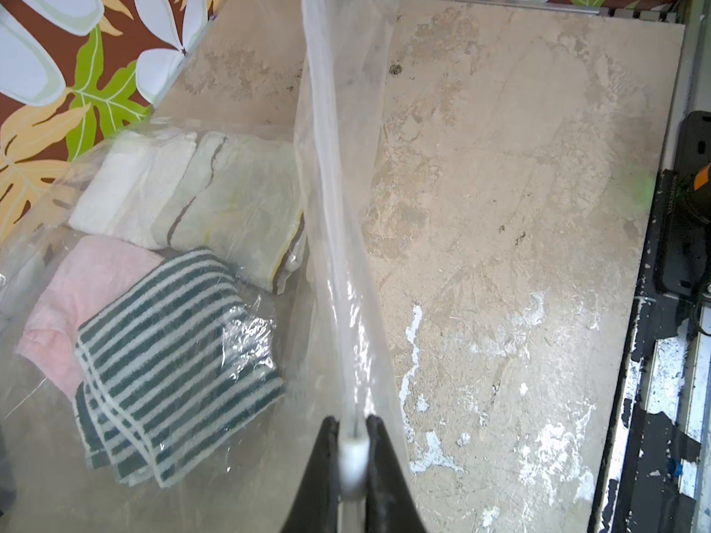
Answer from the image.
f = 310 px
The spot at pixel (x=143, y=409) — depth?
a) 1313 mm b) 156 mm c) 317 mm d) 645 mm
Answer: c
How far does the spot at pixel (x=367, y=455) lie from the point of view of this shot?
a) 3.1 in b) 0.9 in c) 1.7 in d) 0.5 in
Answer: a
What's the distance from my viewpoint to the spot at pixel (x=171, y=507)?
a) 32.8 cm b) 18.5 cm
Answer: a
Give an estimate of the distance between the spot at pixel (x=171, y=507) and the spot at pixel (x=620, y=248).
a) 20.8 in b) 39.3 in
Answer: a
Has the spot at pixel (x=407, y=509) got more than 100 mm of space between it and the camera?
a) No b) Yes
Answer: a
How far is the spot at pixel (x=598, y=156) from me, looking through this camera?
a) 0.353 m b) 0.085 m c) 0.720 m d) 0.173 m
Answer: a
